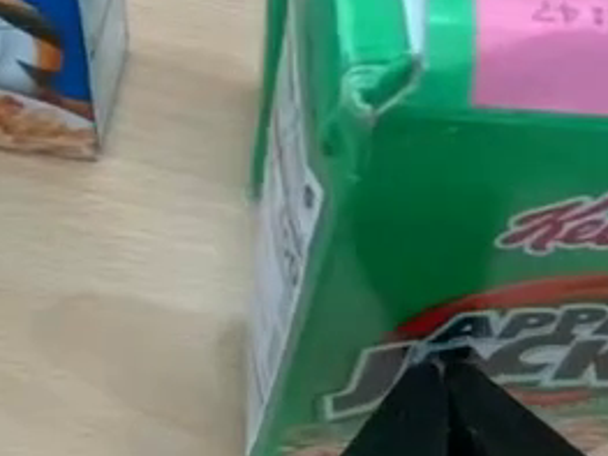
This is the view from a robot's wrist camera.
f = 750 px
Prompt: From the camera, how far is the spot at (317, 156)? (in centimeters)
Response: 7.4cm.

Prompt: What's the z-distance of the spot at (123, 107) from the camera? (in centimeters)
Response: 21.6cm.

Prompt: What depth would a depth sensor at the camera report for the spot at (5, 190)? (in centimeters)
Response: 19.4cm.

